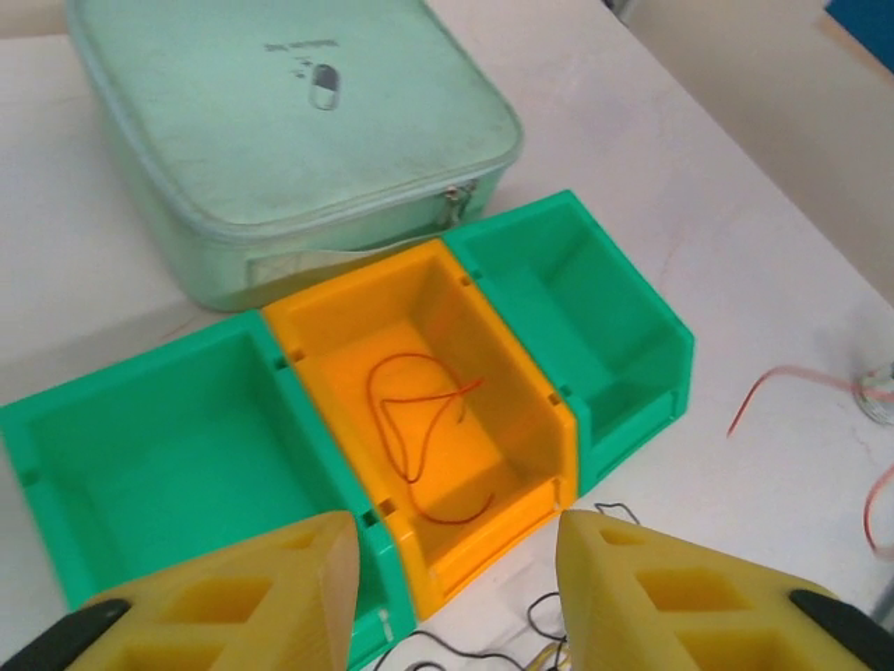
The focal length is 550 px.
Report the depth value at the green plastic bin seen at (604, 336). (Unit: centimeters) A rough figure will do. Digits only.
42
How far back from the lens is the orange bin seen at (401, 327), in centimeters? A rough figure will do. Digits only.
39
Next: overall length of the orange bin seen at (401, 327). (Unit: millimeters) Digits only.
179
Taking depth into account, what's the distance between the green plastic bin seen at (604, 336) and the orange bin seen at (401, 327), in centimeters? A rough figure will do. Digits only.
15
